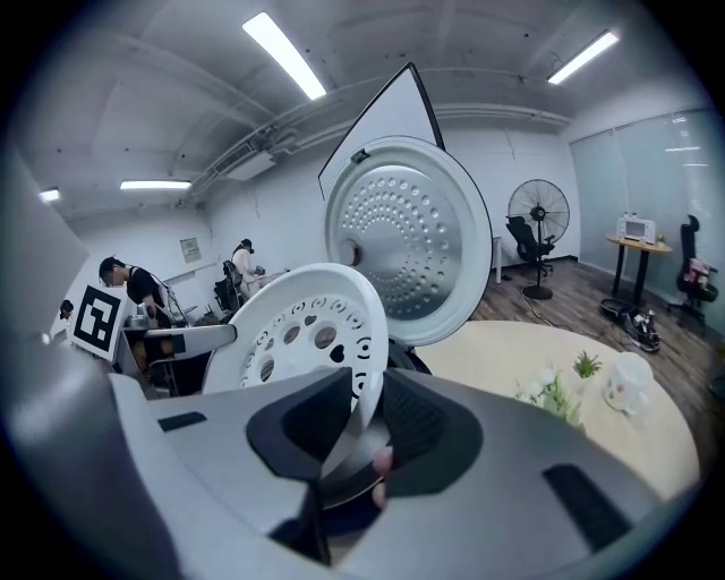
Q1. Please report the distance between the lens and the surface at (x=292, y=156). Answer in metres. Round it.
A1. 2.54 metres

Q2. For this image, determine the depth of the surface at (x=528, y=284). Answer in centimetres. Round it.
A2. 194 centimetres

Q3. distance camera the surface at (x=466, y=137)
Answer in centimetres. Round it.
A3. 204 centimetres

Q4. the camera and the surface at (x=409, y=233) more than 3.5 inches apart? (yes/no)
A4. yes

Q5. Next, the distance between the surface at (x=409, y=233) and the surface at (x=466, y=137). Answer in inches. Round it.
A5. 132 inches

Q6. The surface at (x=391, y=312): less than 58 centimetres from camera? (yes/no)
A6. yes

